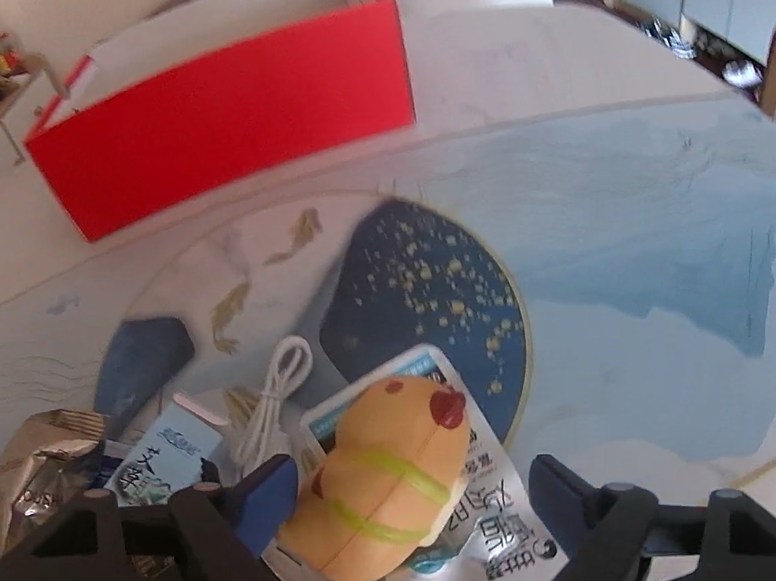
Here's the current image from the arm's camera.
In distance from the camera, the toy at column 379, row 493 compared with the box at column 285, row 64 is closer.
Sliding the box at column 285, row 64 over to the toy at column 379, row 493 would move it in the image in this vertical direction: down.
